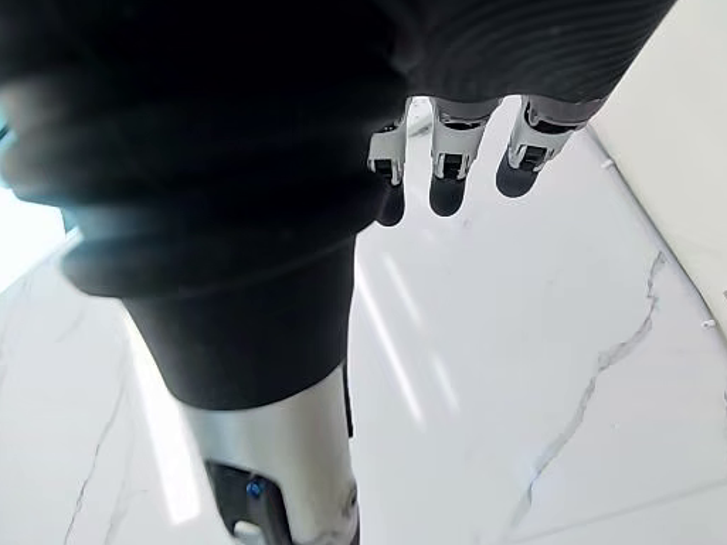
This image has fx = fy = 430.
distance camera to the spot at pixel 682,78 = 354mm.
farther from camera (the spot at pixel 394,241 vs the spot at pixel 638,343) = The spot at pixel 394,241.
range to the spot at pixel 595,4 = 65mm.
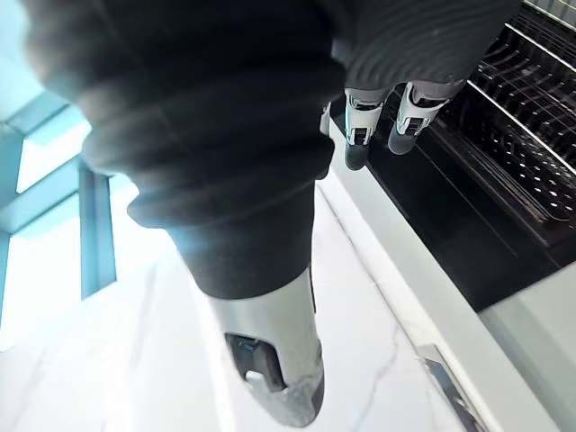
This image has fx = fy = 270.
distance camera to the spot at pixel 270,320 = 65mm.
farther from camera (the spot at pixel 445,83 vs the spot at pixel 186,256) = The spot at pixel 445,83.
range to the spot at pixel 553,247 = 320mm.
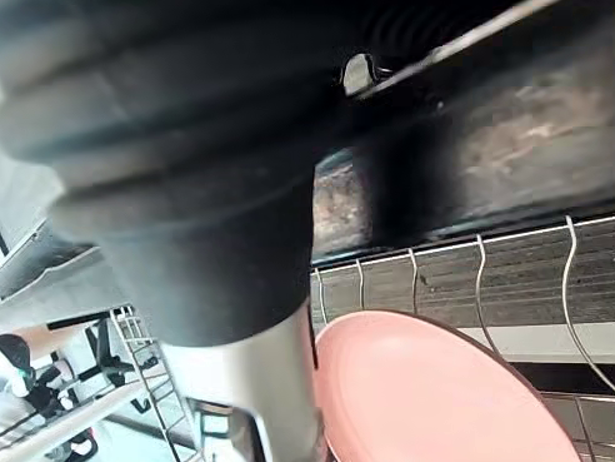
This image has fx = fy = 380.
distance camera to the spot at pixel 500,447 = 269mm.
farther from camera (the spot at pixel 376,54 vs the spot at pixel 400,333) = The spot at pixel 400,333.
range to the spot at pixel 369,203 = 82mm.
